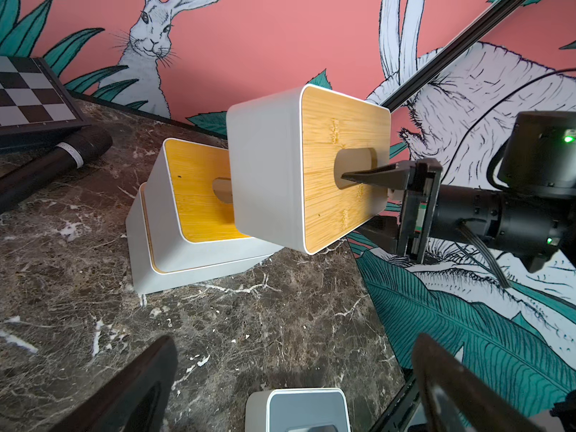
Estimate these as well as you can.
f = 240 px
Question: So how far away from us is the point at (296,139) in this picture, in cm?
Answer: Roughly 18.5 centimeters from the viewpoint.

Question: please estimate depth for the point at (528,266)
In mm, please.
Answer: That's 230 millimeters.

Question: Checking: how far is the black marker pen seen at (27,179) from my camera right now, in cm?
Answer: About 31.4 centimeters from the camera.

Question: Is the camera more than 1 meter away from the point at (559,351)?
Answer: no

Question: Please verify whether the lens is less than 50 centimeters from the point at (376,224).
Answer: yes

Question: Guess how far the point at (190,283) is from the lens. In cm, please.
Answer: Roughly 41.0 centimeters.

